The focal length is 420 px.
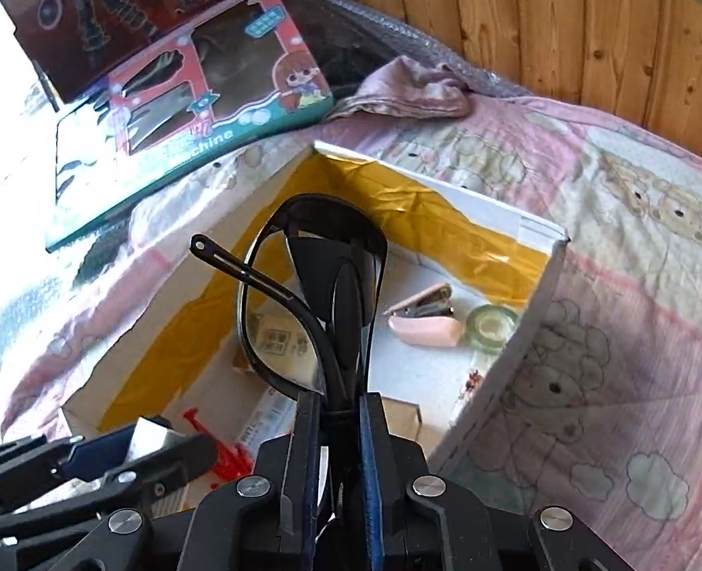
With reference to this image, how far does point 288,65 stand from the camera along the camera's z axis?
1.668ft

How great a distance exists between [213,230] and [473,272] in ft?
0.709

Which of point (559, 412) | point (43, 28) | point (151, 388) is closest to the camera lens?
point (559, 412)

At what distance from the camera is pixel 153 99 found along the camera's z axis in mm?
553

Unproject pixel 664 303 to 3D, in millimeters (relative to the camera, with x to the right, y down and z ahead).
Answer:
(295, 15, 310)

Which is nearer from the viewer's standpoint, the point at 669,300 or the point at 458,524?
the point at 458,524

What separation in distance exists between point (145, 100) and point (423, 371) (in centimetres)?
57.4

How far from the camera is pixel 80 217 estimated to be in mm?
513

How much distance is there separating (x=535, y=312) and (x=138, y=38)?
0.735 meters

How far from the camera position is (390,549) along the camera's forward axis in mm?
65

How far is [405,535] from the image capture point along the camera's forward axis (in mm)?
69

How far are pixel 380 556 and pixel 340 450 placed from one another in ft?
0.178

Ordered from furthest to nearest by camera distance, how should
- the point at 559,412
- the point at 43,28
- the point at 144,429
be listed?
the point at 43,28, the point at 559,412, the point at 144,429

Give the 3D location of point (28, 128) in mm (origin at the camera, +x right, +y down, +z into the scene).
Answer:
(-4002, -2021, 3773)

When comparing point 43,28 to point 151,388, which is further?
point 43,28

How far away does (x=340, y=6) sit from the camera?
0.571 meters

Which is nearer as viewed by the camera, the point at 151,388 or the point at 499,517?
the point at 499,517

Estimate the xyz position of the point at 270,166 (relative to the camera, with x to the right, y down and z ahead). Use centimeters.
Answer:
(-10.2, -15.2, 51.1)

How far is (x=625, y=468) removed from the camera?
0.246 m

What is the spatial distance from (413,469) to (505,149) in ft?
1.518

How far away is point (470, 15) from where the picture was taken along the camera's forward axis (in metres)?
0.472

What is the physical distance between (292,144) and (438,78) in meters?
0.236

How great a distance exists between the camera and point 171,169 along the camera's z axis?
0.504 m
